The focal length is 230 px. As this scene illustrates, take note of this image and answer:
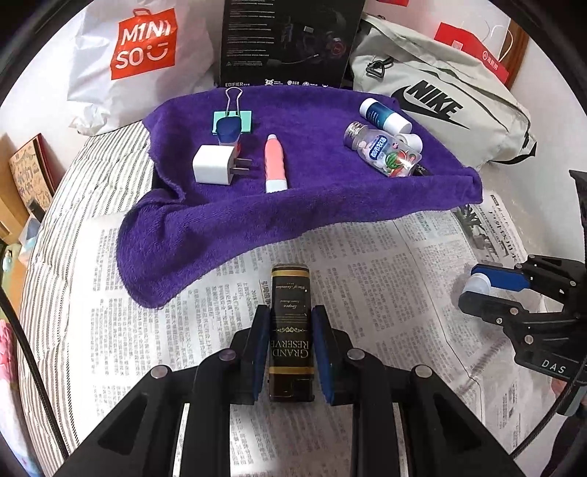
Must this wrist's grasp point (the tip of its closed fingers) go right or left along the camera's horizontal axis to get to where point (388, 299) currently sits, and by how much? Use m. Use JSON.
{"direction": "right", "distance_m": 0.069}

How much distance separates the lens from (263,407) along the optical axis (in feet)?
0.327

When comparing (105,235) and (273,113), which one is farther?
(273,113)

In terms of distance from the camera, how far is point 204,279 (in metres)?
0.135

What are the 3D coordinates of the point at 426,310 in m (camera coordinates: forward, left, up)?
(0.143, -0.102, -0.042)

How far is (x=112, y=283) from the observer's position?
119mm

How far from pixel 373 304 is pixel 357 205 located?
0.071m

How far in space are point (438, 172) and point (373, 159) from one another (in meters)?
0.109

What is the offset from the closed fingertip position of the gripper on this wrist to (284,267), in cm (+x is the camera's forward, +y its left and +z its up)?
(0.2, 0.3, 2.7)

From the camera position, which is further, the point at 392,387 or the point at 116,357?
the point at 116,357

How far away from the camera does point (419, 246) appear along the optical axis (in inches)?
6.83

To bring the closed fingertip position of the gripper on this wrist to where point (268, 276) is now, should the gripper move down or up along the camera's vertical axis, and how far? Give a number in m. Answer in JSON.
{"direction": "up", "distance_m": 0.021}

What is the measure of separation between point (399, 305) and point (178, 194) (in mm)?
169

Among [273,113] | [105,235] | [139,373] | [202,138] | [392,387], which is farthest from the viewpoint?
[273,113]

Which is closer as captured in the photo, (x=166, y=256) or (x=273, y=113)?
(x=166, y=256)

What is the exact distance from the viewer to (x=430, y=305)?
0.479 ft

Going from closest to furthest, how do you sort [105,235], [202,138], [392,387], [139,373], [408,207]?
[392,387], [139,373], [105,235], [408,207], [202,138]

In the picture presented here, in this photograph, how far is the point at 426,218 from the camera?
0.194 m

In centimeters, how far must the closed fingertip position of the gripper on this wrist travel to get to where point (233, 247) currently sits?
5.4

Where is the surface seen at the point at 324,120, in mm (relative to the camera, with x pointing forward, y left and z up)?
(255, -46, 176)

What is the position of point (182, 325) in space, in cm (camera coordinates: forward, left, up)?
(11.8, 6.4, -4.2)

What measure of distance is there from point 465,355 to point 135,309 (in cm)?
23.6

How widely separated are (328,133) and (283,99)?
0.269 feet

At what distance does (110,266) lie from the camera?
0.408ft

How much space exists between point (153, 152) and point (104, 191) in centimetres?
8.5

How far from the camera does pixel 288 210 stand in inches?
5.36

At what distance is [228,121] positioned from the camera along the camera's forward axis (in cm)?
16.6
